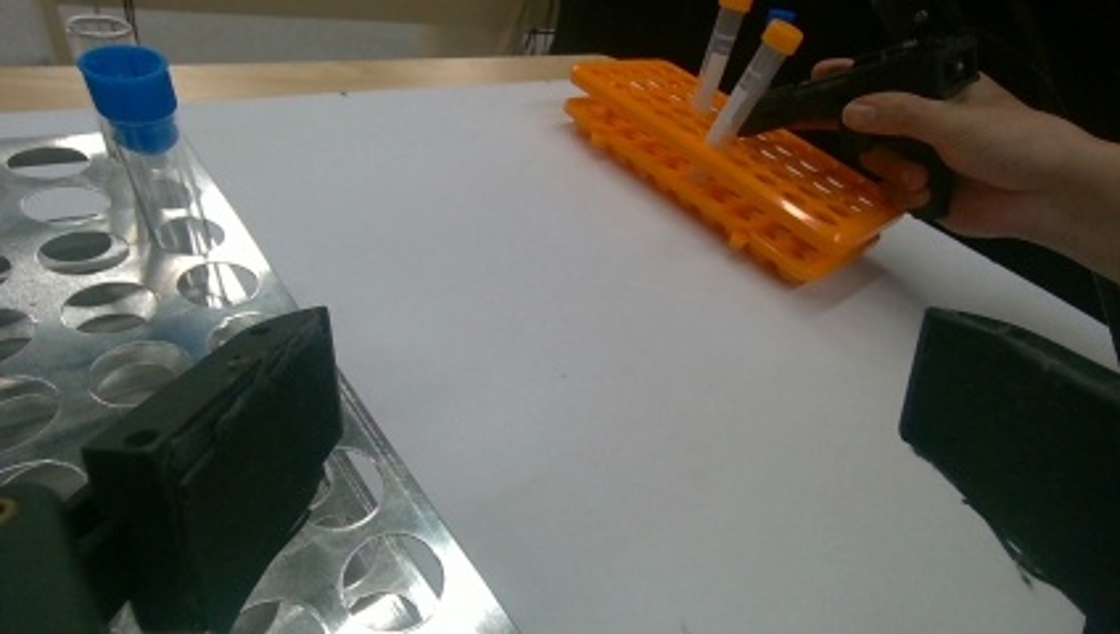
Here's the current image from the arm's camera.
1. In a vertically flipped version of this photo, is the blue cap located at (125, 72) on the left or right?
Left
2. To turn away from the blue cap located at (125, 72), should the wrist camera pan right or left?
Right
